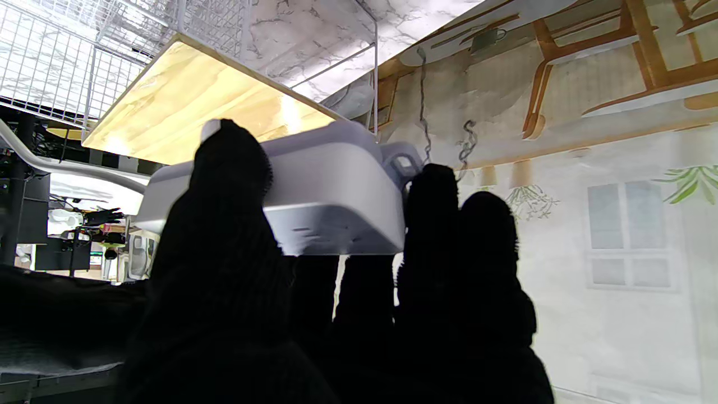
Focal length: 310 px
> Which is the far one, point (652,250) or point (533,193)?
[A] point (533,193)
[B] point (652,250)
[A] point (533,193)
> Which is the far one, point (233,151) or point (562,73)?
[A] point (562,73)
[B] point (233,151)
[A] point (562,73)
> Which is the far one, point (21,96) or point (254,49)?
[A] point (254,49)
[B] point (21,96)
[B] point (21,96)
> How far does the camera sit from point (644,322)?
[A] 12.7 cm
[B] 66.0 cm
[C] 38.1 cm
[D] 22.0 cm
[C] 38.1 cm
